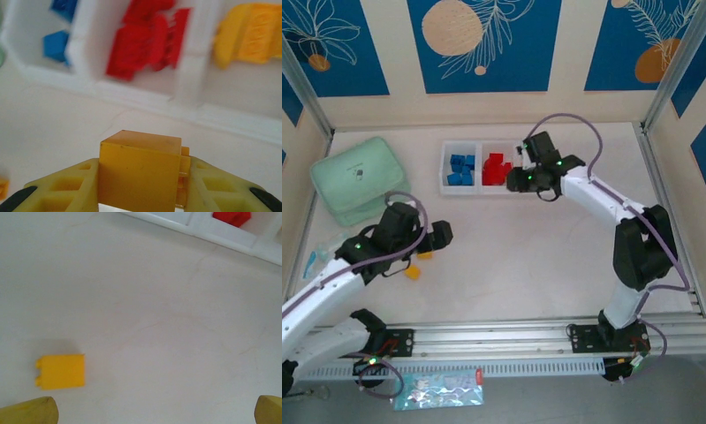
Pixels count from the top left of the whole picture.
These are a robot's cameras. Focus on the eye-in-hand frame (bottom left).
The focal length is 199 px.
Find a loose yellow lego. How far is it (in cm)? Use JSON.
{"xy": [60, 371], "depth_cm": 18.3}
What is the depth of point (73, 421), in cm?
20.9
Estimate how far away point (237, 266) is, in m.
0.34
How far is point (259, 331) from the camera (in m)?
0.34
